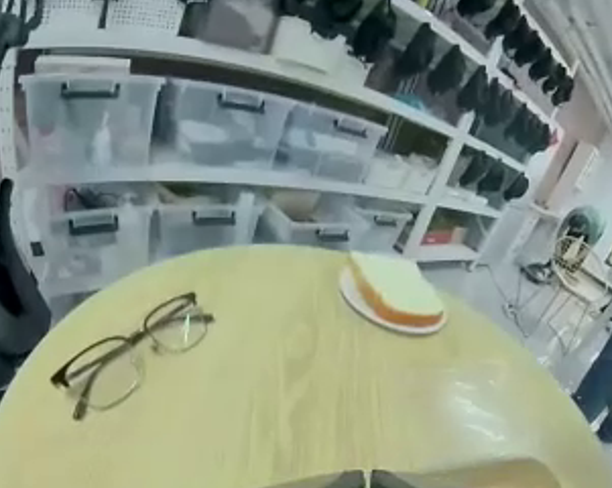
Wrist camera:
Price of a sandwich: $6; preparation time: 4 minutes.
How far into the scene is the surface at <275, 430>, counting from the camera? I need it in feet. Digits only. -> 0.7
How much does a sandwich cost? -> $6
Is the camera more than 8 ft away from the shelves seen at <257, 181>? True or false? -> false
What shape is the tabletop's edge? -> Rounded
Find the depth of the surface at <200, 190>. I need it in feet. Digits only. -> 4.4
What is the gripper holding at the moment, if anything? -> Nothing
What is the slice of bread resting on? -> The slice of bread is on a white plate.
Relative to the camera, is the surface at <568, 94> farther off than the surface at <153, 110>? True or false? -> true
